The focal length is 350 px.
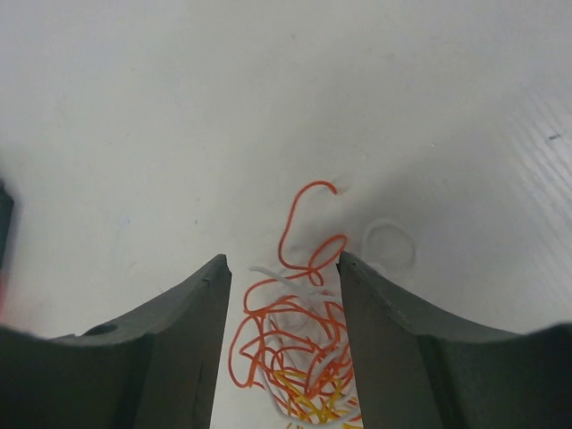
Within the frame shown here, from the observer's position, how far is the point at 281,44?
21.2 centimetres

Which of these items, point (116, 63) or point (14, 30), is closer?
point (116, 63)

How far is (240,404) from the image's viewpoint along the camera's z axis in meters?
0.25

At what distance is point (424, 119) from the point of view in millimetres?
174

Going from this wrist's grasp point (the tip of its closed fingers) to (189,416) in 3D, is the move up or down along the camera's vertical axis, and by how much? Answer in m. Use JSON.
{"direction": "down", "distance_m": 0.033}

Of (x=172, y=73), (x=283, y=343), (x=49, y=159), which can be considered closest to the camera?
(x=283, y=343)

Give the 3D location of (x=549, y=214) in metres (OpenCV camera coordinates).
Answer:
(0.115, -0.002, 0.151)

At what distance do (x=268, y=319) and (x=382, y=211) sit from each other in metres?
0.10

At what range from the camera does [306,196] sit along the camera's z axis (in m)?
0.21

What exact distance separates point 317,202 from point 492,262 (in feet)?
0.31

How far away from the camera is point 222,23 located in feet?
0.76

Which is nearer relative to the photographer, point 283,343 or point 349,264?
point 349,264

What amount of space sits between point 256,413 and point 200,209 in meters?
0.15

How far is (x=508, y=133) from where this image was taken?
15.7 centimetres

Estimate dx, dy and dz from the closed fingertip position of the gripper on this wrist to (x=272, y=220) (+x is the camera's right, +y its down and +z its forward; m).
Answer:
(-0.008, -0.017, 0.074)

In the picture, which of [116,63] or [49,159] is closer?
[116,63]

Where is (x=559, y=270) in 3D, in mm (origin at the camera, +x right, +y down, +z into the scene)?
(119, 22, 151)

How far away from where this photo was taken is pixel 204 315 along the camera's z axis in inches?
4.03

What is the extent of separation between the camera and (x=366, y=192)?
19.1 cm

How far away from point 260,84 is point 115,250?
0.642 feet

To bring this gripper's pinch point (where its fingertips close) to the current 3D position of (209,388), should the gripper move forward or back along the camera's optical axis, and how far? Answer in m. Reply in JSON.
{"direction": "back", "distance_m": 0.041}

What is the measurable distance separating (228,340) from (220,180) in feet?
0.37

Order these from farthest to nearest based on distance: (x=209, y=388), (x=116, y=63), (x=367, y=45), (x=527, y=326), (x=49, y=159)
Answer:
(x=49, y=159), (x=116, y=63), (x=367, y=45), (x=527, y=326), (x=209, y=388)

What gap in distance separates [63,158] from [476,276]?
1.196ft

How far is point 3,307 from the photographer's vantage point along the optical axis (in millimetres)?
424

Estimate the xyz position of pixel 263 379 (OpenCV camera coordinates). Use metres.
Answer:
(-0.016, 0.108, 0.236)

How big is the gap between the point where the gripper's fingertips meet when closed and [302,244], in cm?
6.5
